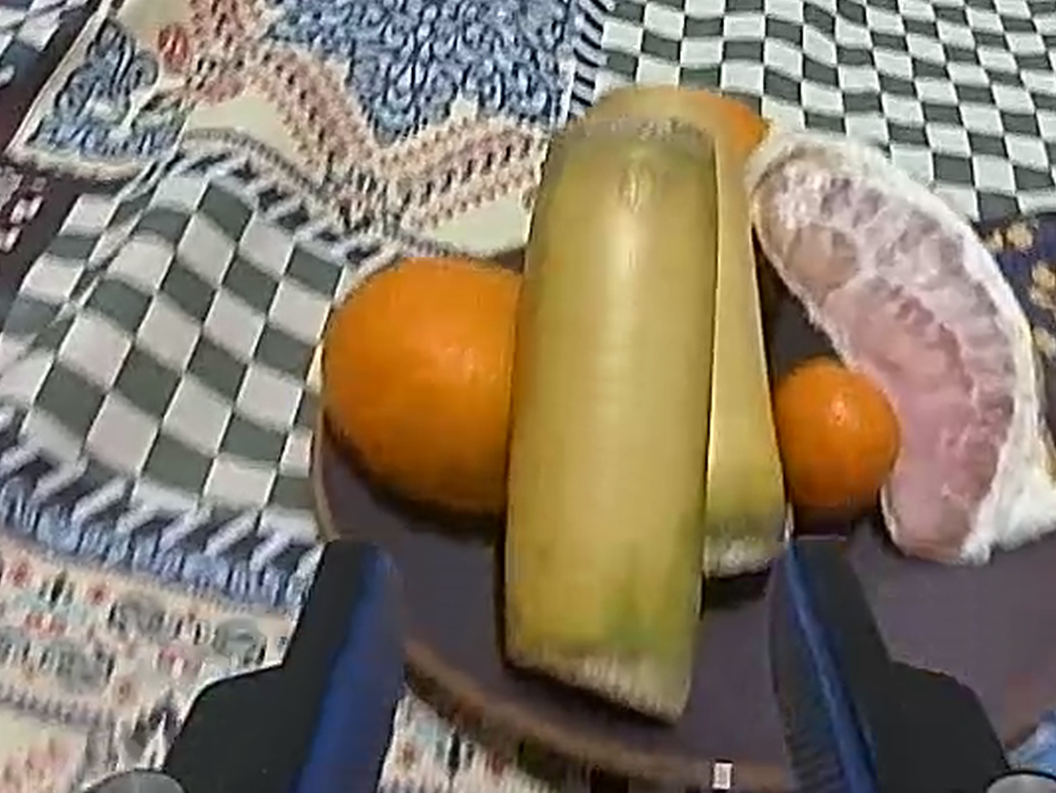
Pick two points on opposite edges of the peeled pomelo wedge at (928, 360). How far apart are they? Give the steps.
True size: about 11.2 cm
Opposite edges: (827, 132), (1012, 548)
Size in the image = sqrt((1012 - 827)^2 + (548 - 132)^2) = 455 px
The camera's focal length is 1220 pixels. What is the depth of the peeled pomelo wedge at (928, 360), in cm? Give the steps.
Distance = focal length * true size / size in the image = 1220 * 11.2 / 455 = 30.0 cm
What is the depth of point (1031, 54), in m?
0.46
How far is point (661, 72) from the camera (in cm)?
41.3
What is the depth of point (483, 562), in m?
0.25
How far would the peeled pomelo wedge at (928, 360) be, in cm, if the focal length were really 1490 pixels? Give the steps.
Distance = focal length * true size / size in the image = 1490 * 11.2 / 455 = 36.7 cm
